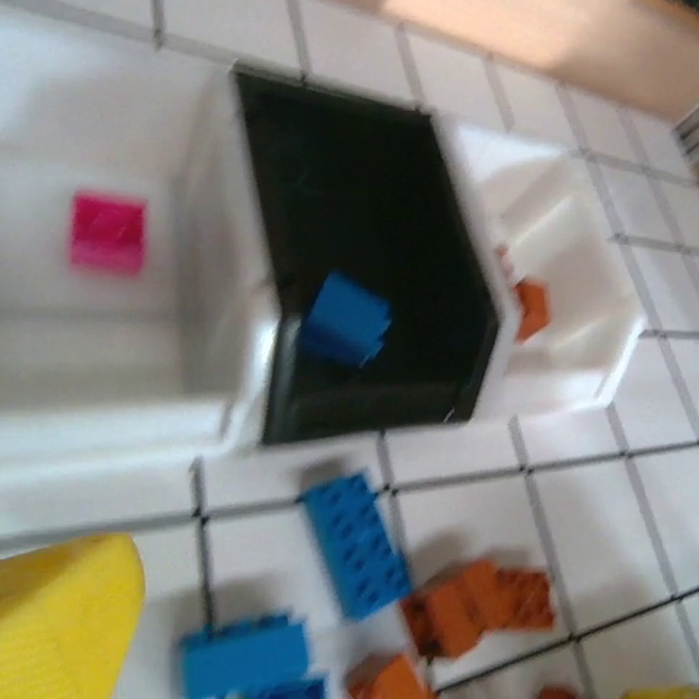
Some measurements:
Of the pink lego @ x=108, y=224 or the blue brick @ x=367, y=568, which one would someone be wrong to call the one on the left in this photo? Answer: The blue brick
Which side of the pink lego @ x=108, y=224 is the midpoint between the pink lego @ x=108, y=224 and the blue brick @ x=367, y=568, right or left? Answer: Right
